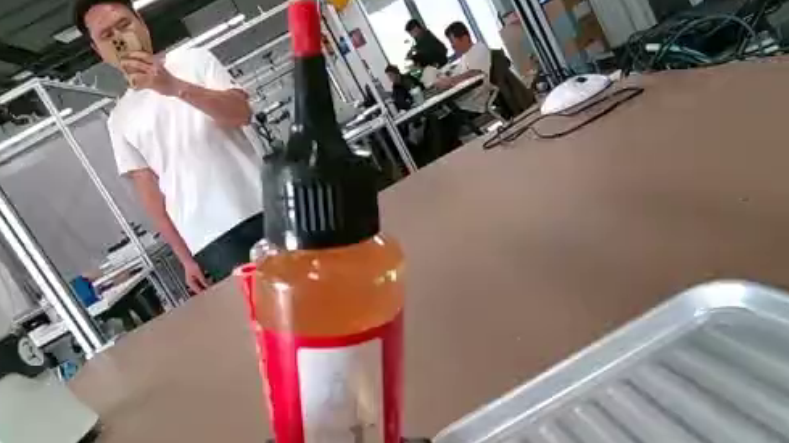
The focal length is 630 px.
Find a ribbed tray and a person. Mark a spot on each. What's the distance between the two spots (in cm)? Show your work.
Ribbed tray: at (772, 374), depth: about 26.9 cm
Person: at (182, 139), depth: about 195.4 cm
Gap in the image plane: about 89.8 cm
Depth gap = 195.4 - 26.9 = 168.5 cm
Straight-line distance = sqrt(gap in the image plane^2 + depth gap^2) = sqrt(89.8^2 + 168.5^2) = 190.9 cm
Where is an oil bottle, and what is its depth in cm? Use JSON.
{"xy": [326, 342], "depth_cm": 11.4}
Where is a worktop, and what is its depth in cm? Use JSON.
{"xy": [596, 211], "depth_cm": 57.7}
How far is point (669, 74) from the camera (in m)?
0.98
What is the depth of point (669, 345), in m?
0.33
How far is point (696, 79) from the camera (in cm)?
86.4
